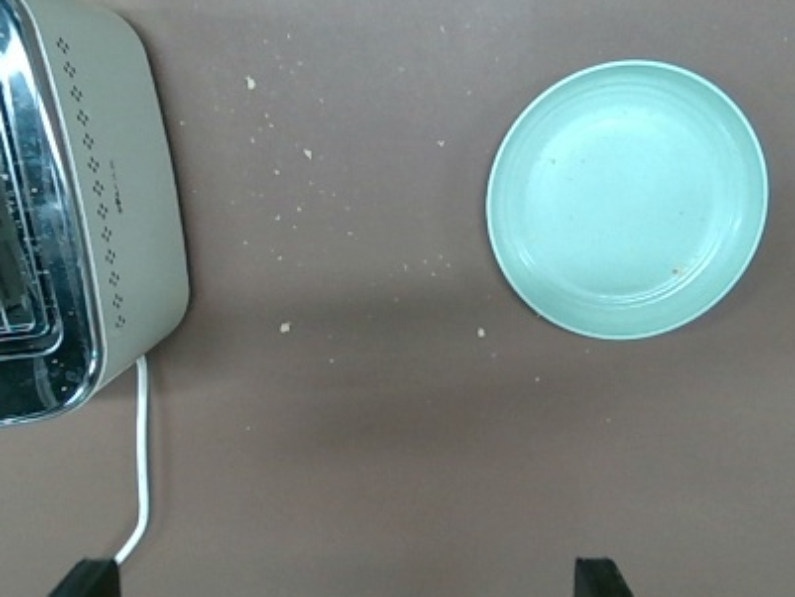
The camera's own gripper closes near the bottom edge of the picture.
> Left/right offset of the toaster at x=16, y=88 with respect to the end effector? Reply in plain English.
The side offset from the fingertips to the toaster works out to 18.4 cm left.
> how much up/down does the arm need to go, in the gripper's own frame, to face the toaster straight on
Reply in plain English.
Looking through the wrist camera, the vertical separation between the gripper's forward line and the toaster is 14.2 cm up.
> Would the hand remain short of the toaster following a 50 cm forward move along its axis?
nope
